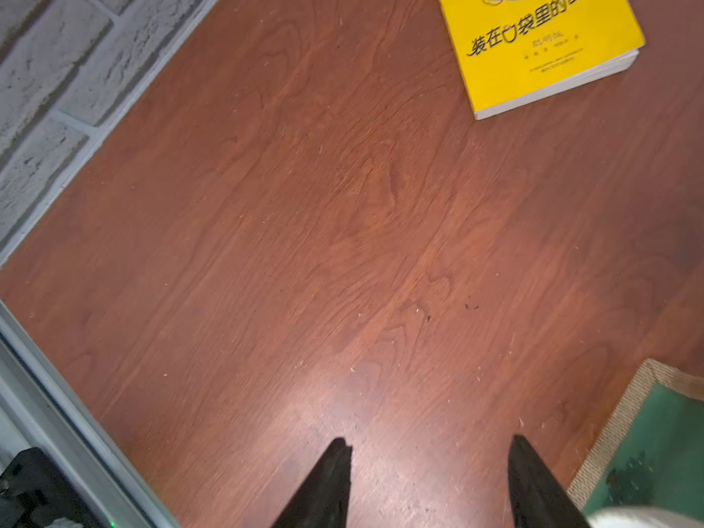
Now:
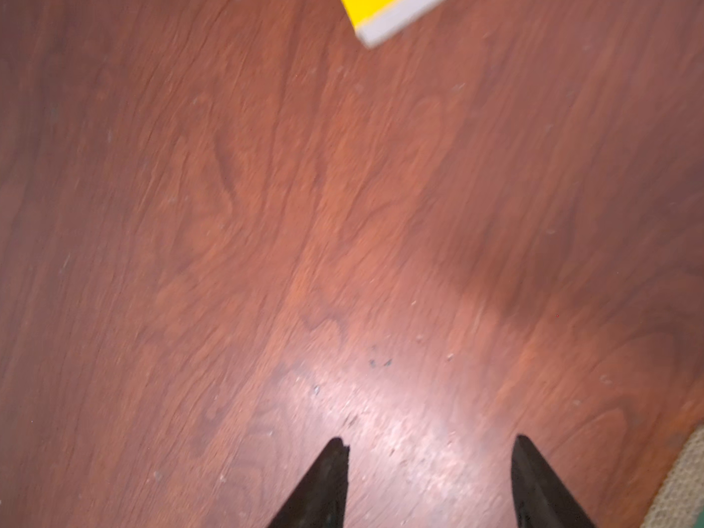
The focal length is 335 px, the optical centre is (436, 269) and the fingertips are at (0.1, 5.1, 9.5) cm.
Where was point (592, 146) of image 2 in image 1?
[602, 208]
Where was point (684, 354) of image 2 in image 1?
[639, 321]
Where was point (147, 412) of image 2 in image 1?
[306, 321]
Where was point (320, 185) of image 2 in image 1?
[451, 201]
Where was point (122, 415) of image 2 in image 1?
[286, 321]
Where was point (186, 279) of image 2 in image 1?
[354, 240]
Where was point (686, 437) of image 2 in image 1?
[638, 365]
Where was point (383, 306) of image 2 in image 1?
[478, 274]
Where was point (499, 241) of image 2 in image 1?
[548, 249]
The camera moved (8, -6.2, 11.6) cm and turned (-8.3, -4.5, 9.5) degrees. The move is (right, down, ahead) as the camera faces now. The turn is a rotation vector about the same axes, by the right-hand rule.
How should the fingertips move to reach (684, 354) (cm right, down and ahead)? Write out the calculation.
Same point in image 1: (639, 321)
Lens distortion: small
Corrected for the turn = (639, 321) rotated by (8.3, 4.5, -9.5) degrees = (678, 236)
Shift in y = 236 - 354 = -118 px
Pixels from centre = 236 - 269 = -33 px
Depth = (focal length × move down - pixels from centre × move ahead) / shift = (335 × (-6.2) - (-33) × 11.6) / (-118) = (-2077 - (-382.8)) / (-118) = -1694.2 / (-118) = 14.4 cm
Right of the camera ≈ 10.7 cm
Down from the camera ≈ 3.4 cm
Offset = (right, down, depth) - fingertips = (10.7, 3.4, 14.4) - (0.1, 5.1, 9.5) = (10.6, -1.7, 4.9) cm
Between the fingers? no
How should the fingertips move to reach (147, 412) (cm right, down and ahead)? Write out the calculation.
Same point in image 1: (306, 321)
Lens distortion: small
Corrected for the turn = (306, 321) rotated by (8.3, 4.5, -9.5) degrees = (343, 289)
Shift in x = 343 - 147 = 196 px
Pixels from centre = 343 - 436 = -93 px
Depth = (focal length × move right - pixels from centre × move ahead) / shift = (335 × 8 - (-93) × 11.6) / 196 = (2680 - (-1078.8)) / 196 = 3758.8 / 196 = 19.2 cm
Right of the camera ≈ -16.6 cm
Down from the camera ≈ 7.7 cm
Offset = (right, down, depth) - fingertips = (-16.6, 7.7, 19.2) - (0.1, 5.1, 9.5) = (-16.7, 2.6, 9.7) cm
Between the fingers? no
